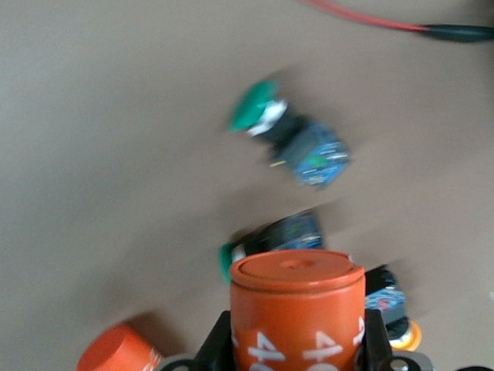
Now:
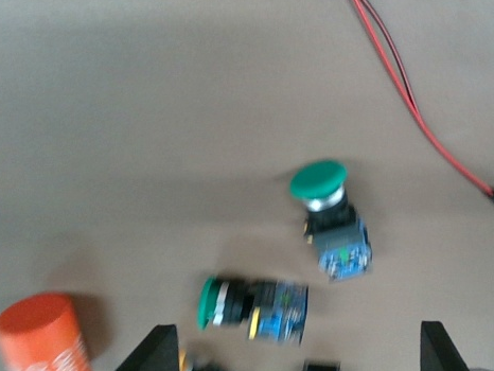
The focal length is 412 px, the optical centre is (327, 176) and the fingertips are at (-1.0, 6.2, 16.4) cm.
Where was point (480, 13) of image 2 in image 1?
out of view
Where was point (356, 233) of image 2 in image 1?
[314, 135]
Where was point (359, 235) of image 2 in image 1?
[318, 135]
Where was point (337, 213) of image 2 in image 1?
[286, 126]
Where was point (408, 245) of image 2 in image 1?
[377, 122]
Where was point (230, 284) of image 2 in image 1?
[244, 243]
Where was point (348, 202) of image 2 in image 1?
[294, 112]
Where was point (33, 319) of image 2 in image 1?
[103, 353]
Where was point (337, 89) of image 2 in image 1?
[220, 15]
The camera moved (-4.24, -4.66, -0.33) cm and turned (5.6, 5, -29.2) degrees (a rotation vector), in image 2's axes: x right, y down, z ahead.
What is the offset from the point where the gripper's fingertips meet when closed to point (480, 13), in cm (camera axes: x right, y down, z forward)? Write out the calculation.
Same point in image 1: out of view, so can't triangulate
Depth by eye ≈ 24.5 cm
Right of the camera = (x - centre x) * depth / focal length = (480 - 327) * 24.5 / 412 = 9.1 cm
Down from the camera = (y - centre y) * depth / focal length = (13 - 176) * 24.5 / 412 = -9.7 cm
Offset = (right, down, depth) - fingertips = (9.1, -9.7, 24.5) - (-1.0, 6.2, 16.4) = (10.1, -15.9, 8.1) cm
If I closed now, would that point be between the fingertips? no
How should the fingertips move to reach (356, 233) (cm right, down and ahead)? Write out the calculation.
Same point in image 1: (314, 135)
Lens distortion: small
Without the rotation = (314, 135) rotated by (-5.6, -5, 29.2) degrees = (291, 164)
Disparity in y = 164 - 233 = -69 px
Pixels from centre = 164 - 176 = -12 px
Depth = (focal length * move down - pixels from centre * move ahead) / disparity = (412 * (-4.66) - (-12) * (-0.33)) / (-69) = (-1919.92 - 3.96) / (-69) = -1923.88 / (-69) = 27.9 cm
Right of the camera = (x - centre x) * depth / focal length = (356 - 327) * 27.9 / 412 = 2.0 cm
Down from the camera = (y - centre y) * depth / focal length = (233 - 176) * 27.9 / 412 = 3.9 cm
Offset = (right, down, depth) - fingertips = (2.0, 3.9, 27.9) - (-1.0, 6.2, 16.4) = (3.0, -2.3, 11.5) cm
If I closed now, would that point be between the fingertips? no
